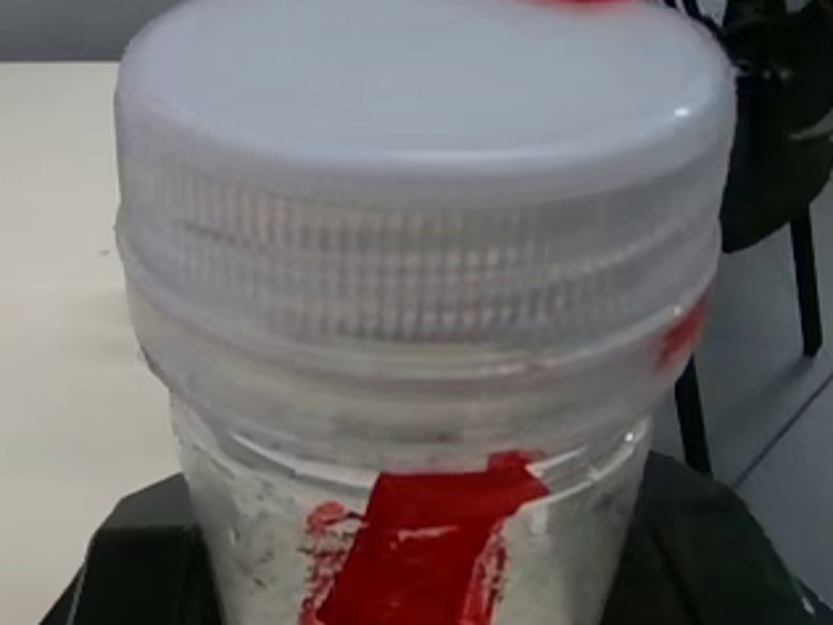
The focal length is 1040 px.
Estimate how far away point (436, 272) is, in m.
0.053
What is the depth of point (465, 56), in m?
0.061
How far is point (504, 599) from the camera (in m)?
0.066
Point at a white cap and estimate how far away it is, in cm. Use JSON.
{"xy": [367, 267], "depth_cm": 5.3}
